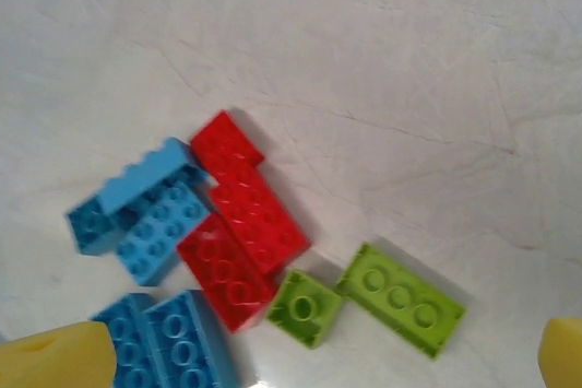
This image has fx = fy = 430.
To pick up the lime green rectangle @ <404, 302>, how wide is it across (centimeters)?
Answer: 3.0
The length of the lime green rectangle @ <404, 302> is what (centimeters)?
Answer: 6.3
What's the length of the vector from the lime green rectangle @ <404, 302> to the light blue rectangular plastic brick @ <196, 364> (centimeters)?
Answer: 12.2
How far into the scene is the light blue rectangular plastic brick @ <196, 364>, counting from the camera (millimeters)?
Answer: 241
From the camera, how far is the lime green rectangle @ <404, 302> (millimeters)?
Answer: 229
